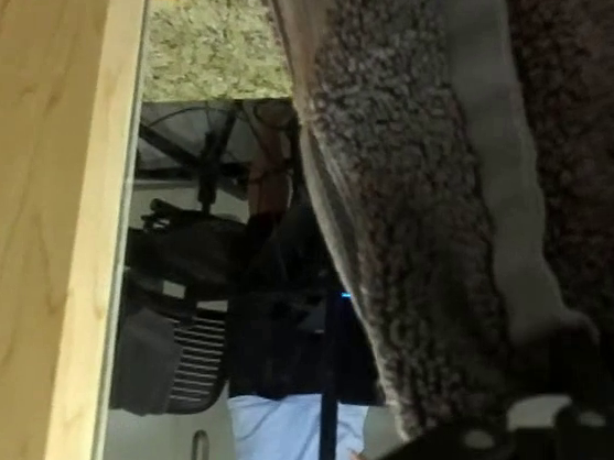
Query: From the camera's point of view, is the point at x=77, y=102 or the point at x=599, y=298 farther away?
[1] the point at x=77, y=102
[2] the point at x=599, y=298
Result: 1
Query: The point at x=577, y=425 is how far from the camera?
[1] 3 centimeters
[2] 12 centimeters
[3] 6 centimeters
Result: 2
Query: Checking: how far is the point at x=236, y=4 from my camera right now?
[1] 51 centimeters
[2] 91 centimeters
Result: 2
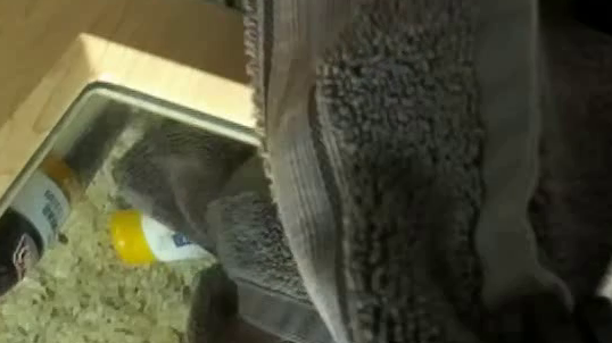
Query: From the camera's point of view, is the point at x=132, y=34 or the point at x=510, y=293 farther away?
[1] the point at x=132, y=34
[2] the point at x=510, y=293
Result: 1
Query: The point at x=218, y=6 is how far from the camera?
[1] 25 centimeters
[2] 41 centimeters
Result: 2
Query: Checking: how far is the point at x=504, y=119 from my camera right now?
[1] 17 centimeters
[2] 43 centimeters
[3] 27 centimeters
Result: 1
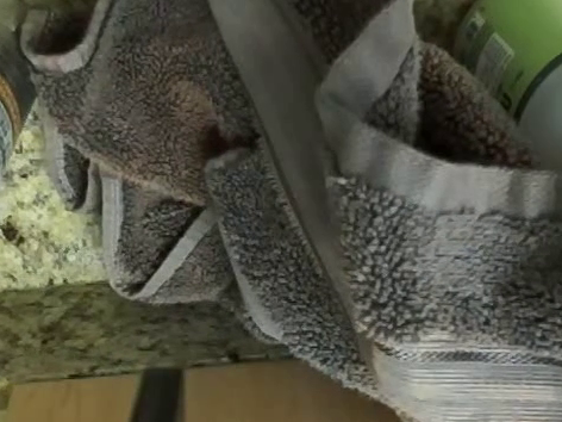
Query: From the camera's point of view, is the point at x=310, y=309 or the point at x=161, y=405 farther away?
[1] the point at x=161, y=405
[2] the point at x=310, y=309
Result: 2
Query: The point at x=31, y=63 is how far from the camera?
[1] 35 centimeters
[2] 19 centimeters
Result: 1
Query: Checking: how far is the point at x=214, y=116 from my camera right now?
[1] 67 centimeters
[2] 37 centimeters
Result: 2
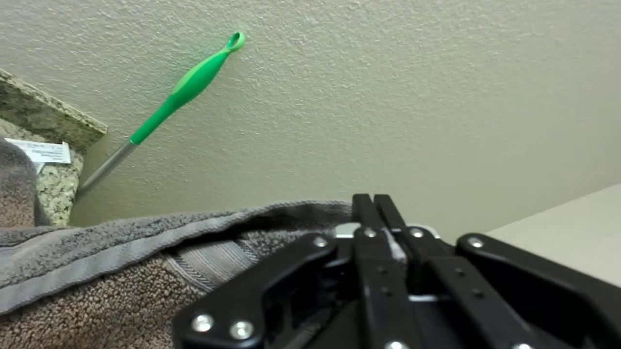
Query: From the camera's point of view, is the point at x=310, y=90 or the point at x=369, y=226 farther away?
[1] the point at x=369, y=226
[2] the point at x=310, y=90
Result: 2
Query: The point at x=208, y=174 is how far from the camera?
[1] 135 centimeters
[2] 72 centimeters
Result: 2
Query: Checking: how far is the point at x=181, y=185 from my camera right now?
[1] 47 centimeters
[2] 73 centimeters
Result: 2
